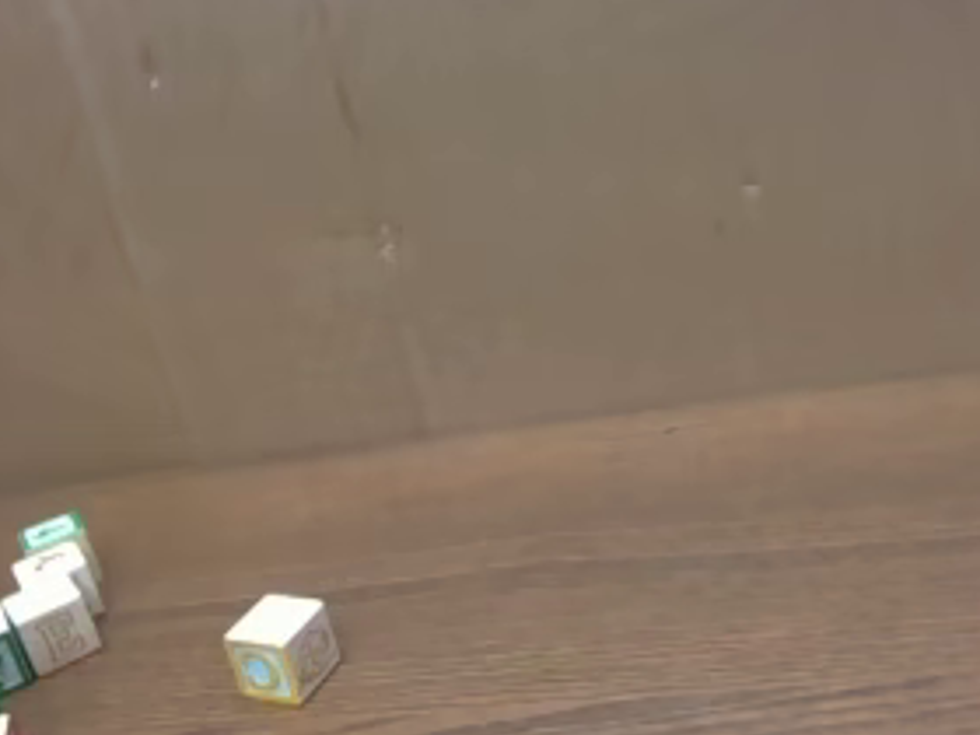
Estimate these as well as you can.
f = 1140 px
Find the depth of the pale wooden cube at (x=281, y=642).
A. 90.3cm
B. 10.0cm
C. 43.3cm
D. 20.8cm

C. 43.3cm

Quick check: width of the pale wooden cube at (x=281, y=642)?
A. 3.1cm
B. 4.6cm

B. 4.6cm

